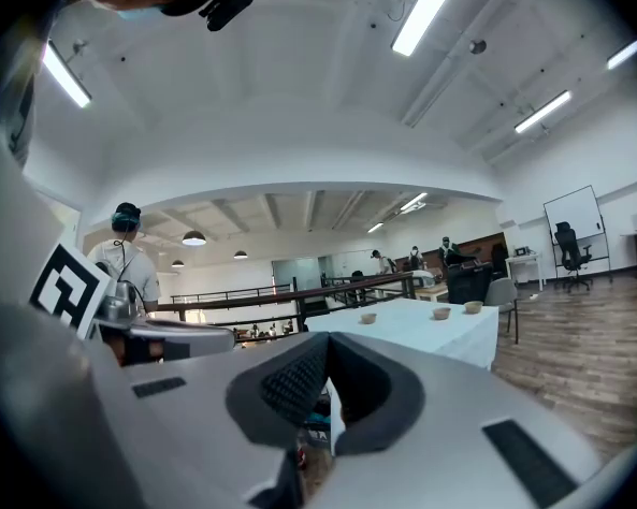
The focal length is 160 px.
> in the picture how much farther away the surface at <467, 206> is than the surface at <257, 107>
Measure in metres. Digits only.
1.76
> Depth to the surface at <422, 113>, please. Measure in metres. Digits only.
1.73
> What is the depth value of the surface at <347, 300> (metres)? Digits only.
4.62
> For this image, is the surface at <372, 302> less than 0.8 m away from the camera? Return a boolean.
false
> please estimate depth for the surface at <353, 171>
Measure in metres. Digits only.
1.77
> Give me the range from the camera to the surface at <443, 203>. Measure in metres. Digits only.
4.18
